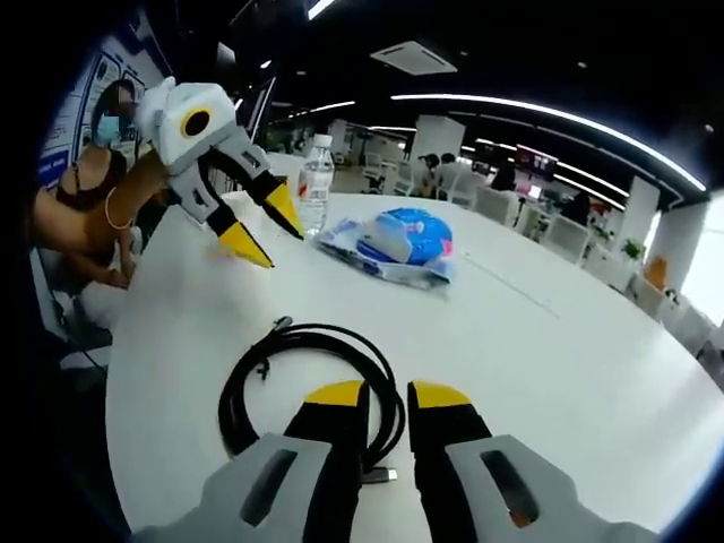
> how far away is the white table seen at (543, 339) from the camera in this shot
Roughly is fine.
11 in
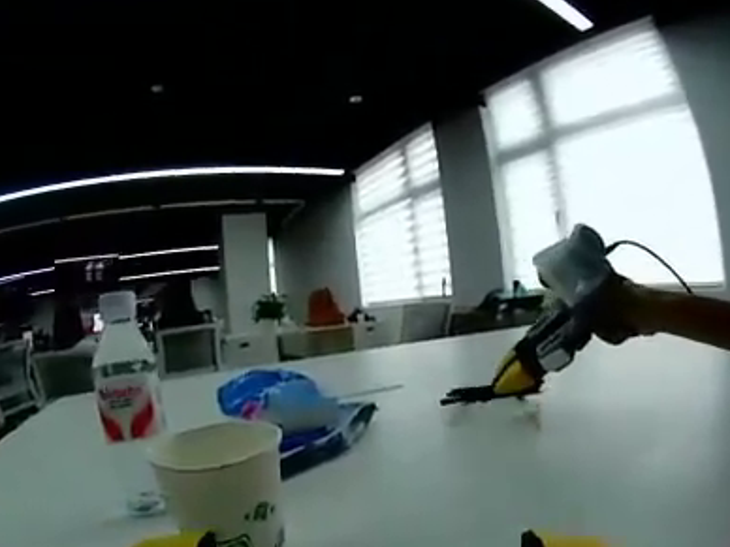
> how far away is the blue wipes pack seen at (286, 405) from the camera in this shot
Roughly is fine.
15 in
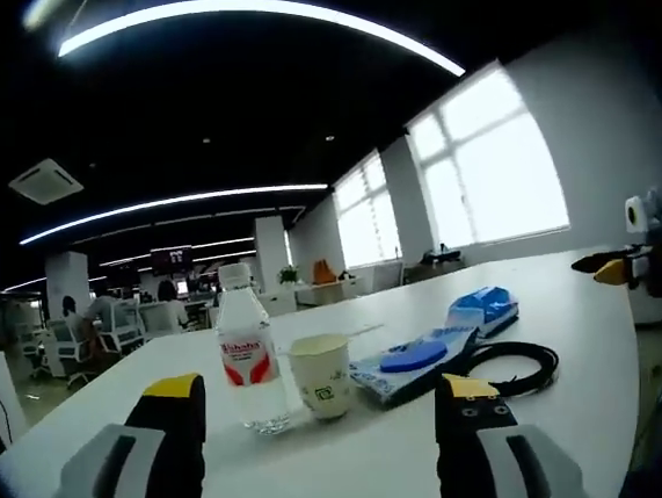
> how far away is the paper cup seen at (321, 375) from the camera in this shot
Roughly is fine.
9 in
